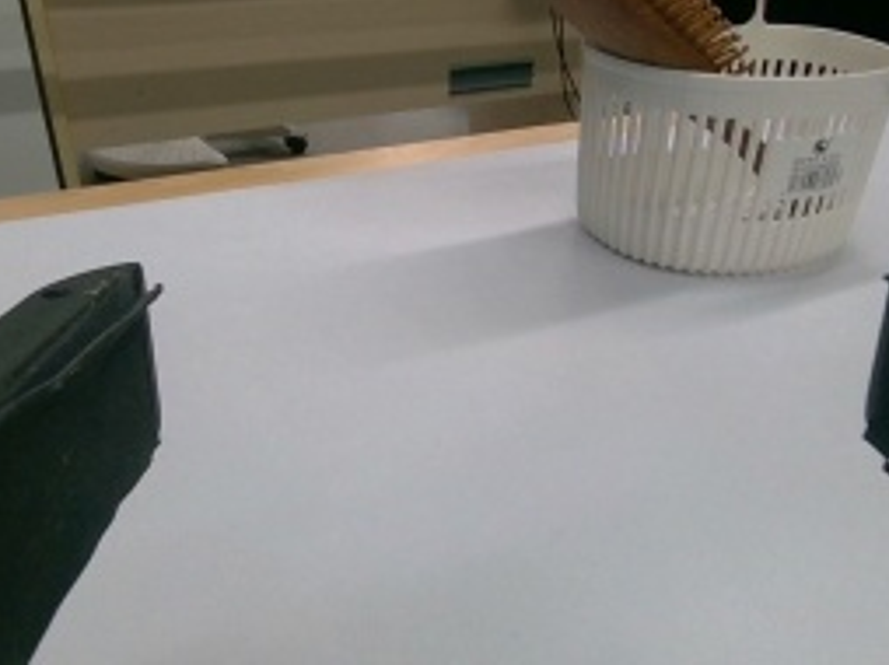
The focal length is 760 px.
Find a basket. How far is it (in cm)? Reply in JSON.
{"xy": [722, 159], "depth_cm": 34.4}
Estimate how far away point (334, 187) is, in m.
0.48
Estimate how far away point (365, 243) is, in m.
0.41
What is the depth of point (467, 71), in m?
1.69
